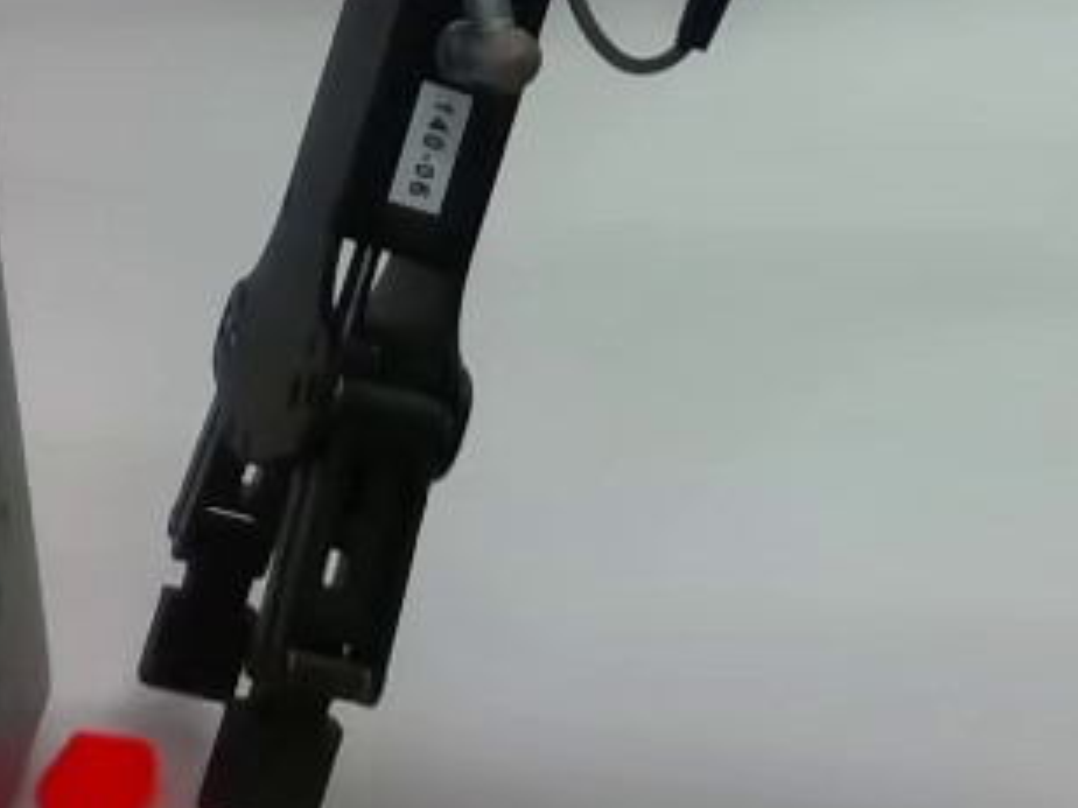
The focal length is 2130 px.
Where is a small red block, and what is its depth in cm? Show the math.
Pixel: (96, 785)
Edges: (46, 770), (156, 806)
Apparent size = √((156 − 46)² + (806 − 770)²) = 116 px
Physical size ≈ 2.1 cm
Distance from the camera = focal length × physical size ÷ apparent size = 2130 × 2.1 ÷ 116 = 38.6 cm
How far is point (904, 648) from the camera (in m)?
0.420
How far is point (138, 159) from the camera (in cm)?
67.2
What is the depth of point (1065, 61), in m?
0.712
